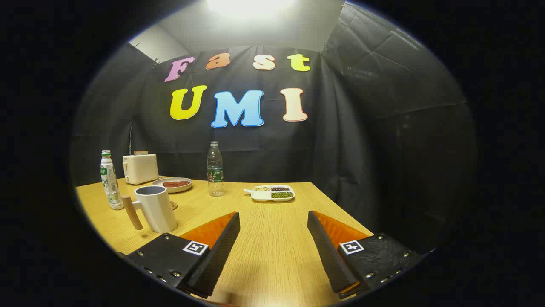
### In this image, which is closer: the table located at (272, 238) or the point at (173, 170)?
(A) the point at (173, 170) (B) the table located at (272, 238)
B

### Give me the depth of the point at (368, 148).
(A) 1.365 metres (B) 0.667 metres (C) 0.954 metres (D) 1.953 metres
B

### What's the range from the camera to the point at (192, 111)?
(A) 0.509 metres (B) 0.811 metres
B

### How much distance separates the camera from the point at (170, 182)?
(A) 0.250 metres (B) 0.551 metres
B

### whats closer to the camera the point at (383, 121) or the point at (185, 74)
(A) the point at (185, 74) (B) the point at (383, 121)
B

### Work out how far the point at (192, 111) is from the table located at (272, 238).
(A) 2.168 metres (B) 4.719 metres (C) 0.996 metres (D) 0.457 metres
C

### How far away from the viewer does the point at (236, 168) sit?
(A) 0.515 metres (B) 0.313 metres (C) 0.849 metres
C

### Distance, the point at (368, 148) to the point at (170, 182)?
(A) 3.940 metres (B) 1.080 metres (C) 7.526 metres (D) 2.062 metres
B

